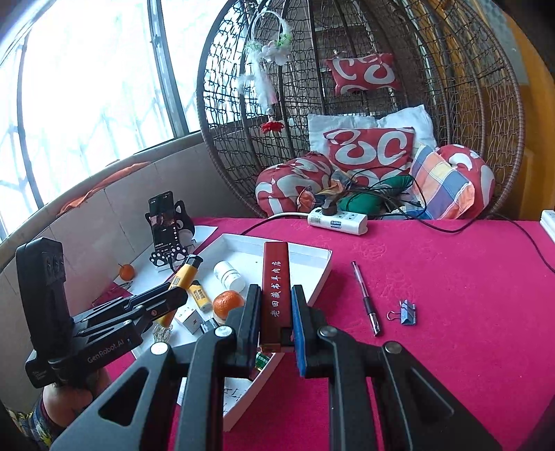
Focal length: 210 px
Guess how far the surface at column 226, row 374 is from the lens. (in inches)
2.5 inches

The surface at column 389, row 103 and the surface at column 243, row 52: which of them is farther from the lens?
The surface at column 389, row 103

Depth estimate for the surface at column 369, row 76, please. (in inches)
25.6 inches

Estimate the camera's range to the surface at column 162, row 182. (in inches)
24.1 inches

